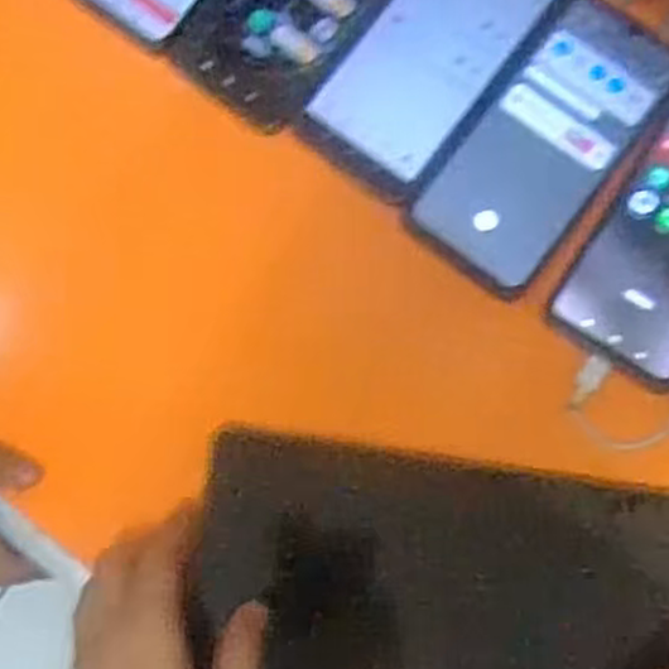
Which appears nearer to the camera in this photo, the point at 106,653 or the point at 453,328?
the point at 106,653

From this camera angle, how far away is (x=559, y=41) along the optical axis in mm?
546

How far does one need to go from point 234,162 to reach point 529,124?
0.519 ft

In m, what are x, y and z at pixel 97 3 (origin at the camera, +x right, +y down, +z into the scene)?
(-0.128, -0.180, 0.537)

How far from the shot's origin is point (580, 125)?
0.541m

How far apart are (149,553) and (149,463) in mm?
67

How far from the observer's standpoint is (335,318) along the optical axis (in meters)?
0.532

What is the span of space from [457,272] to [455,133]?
74 mm

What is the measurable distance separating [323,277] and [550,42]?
0.576 feet

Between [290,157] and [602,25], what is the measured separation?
0.181 metres

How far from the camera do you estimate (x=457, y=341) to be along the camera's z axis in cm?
53.3

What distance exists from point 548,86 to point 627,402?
6.76 inches

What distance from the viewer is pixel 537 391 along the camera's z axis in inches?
20.85

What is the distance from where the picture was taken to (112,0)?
1.760 ft

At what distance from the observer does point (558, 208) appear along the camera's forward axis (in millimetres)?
537

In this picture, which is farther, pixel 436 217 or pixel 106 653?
pixel 436 217

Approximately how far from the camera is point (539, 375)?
530 millimetres

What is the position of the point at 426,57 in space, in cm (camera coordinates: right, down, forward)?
(4.9, -14.8, 54.1)

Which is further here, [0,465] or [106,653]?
[0,465]

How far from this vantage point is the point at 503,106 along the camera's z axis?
0.540 m

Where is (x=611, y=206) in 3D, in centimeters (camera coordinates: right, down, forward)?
(14.5, -6.7, 53.8)
